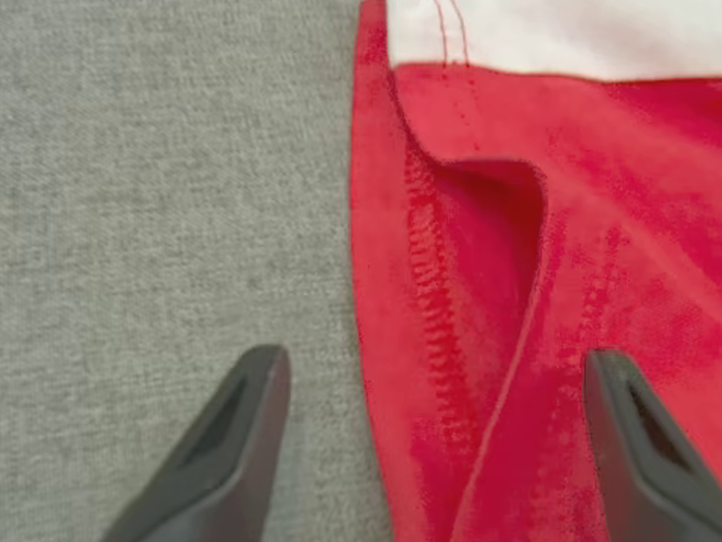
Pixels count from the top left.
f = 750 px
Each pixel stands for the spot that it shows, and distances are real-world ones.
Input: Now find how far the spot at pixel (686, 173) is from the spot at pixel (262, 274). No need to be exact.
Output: 84 mm
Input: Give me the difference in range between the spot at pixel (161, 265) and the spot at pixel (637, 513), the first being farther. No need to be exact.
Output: 54 mm
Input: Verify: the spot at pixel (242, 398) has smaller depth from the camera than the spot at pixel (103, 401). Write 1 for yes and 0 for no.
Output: 1
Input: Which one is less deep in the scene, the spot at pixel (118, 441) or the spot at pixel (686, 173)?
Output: the spot at pixel (118, 441)
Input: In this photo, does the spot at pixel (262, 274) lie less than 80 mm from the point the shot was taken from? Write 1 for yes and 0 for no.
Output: 0
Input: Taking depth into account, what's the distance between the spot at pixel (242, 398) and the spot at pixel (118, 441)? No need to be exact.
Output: 33 mm
